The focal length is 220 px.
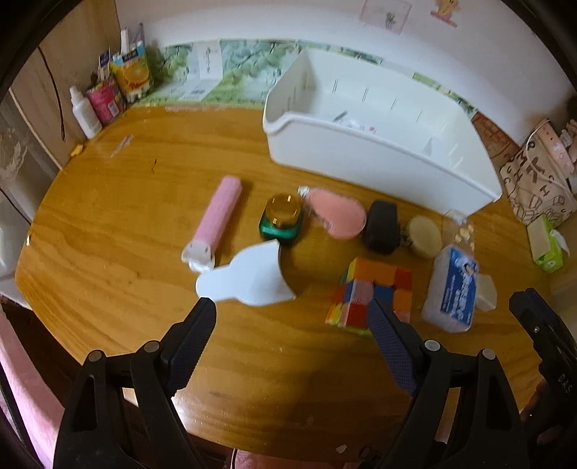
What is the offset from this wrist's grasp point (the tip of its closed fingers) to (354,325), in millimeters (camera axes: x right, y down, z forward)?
(47, 25, 14)

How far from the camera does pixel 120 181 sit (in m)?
0.244

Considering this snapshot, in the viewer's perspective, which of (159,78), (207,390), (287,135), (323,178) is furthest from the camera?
(159,78)

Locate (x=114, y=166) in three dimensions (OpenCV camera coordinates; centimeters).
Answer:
(-27.7, -11.9, 25.6)

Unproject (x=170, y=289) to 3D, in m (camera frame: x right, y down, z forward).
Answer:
(-0.119, 0.048, 0.196)

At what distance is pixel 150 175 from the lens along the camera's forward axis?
0.249 metres

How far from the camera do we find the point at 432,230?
0.229m

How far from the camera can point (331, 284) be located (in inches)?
8.29

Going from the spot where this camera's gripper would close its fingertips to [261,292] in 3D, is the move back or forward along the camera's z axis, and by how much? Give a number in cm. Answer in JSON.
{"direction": "forward", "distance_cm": 5.0}

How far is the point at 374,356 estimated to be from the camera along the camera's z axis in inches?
7.24

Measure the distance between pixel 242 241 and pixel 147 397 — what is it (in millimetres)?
185

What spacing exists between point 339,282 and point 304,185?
0.119m

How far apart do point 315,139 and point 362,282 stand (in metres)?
0.145

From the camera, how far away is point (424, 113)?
1.052 feet

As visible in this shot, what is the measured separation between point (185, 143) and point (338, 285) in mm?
280

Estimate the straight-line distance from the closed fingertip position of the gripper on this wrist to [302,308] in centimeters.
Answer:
7.5

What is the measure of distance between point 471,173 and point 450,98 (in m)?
0.168

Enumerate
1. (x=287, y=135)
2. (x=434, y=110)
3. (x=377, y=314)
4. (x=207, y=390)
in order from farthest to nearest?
(x=434, y=110)
(x=287, y=135)
(x=207, y=390)
(x=377, y=314)

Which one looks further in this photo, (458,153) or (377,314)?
(458,153)

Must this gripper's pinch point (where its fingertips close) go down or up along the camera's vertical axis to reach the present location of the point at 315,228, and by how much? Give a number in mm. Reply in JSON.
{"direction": "up", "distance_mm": 48}

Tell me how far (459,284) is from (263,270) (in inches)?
8.09

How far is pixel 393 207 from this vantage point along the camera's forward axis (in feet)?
0.738

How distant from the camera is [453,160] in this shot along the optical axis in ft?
0.958

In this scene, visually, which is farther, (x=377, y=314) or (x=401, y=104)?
(x=401, y=104)

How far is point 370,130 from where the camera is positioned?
31.3cm

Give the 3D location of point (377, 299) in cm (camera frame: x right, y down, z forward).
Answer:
(4.5, 3.0, 10.4)

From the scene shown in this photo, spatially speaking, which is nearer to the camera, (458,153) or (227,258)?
(227,258)
